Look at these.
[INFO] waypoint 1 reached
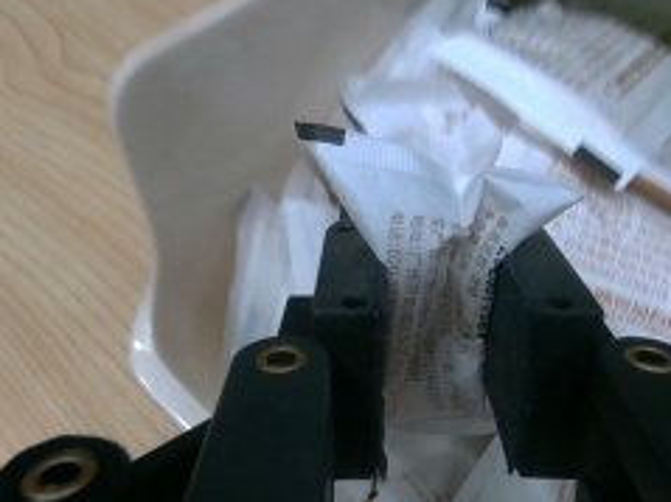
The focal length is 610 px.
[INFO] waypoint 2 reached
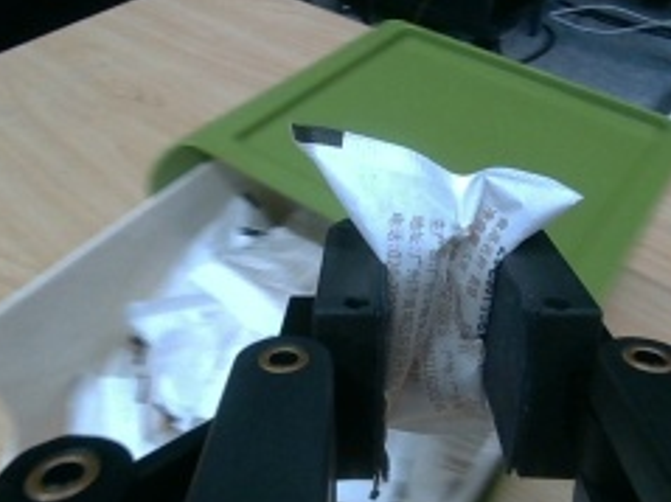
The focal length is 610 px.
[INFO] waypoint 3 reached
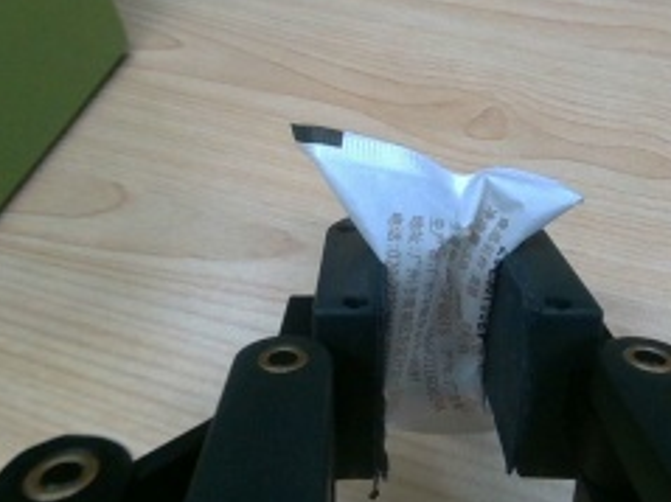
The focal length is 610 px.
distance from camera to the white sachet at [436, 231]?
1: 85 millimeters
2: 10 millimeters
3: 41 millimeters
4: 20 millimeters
1

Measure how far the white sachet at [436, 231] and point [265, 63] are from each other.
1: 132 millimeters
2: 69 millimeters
1

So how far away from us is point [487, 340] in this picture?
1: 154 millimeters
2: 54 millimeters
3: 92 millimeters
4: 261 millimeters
3

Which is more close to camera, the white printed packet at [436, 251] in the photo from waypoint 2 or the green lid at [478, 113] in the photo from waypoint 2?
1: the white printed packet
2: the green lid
1

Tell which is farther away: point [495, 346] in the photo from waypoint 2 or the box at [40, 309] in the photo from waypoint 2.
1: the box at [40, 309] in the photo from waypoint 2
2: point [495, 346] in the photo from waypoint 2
1

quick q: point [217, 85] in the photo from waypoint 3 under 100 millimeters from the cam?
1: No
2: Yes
1

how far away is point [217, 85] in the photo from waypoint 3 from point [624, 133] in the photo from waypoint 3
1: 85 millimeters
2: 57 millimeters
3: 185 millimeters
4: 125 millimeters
4

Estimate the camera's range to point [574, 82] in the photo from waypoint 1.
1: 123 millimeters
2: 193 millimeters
1

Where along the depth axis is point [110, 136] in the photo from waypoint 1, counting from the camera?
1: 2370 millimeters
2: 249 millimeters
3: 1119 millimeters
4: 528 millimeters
2

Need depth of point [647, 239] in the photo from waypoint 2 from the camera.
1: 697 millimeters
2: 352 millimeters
2

